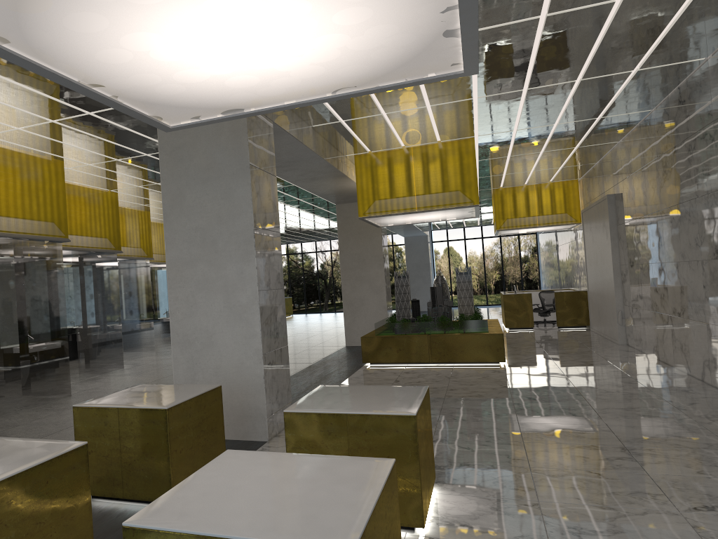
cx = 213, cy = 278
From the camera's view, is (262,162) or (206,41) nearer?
(206,41)

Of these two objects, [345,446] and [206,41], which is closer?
[206,41]

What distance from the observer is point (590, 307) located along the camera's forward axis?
22.6 meters

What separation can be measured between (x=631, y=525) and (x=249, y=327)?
5358 millimetres

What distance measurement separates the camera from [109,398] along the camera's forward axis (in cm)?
744

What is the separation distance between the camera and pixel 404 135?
47.9 ft

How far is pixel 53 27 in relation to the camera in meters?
3.82

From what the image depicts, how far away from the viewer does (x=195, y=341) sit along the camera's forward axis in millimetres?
9871

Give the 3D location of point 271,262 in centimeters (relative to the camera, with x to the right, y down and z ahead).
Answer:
(97, -28, 1008)

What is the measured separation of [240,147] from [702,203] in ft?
29.3

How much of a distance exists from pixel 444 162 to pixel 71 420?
11.3 metres

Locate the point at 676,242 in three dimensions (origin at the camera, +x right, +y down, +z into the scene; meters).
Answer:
(9.91, -0.77, 12.80)

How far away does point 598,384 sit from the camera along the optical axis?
12.3m

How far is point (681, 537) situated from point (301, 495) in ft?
13.3

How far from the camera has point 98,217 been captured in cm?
1907

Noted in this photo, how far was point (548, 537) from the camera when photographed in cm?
539

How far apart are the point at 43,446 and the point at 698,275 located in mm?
12794

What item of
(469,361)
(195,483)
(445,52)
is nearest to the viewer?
(195,483)

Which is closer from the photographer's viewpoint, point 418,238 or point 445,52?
point 445,52

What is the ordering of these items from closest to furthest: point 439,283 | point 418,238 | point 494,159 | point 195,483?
point 195,483 < point 494,159 < point 439,283 < point 418,238

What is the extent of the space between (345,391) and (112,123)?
25.3 ft

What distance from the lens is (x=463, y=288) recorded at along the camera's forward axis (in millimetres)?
18127

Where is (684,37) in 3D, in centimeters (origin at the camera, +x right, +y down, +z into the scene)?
(740, -378, 938)
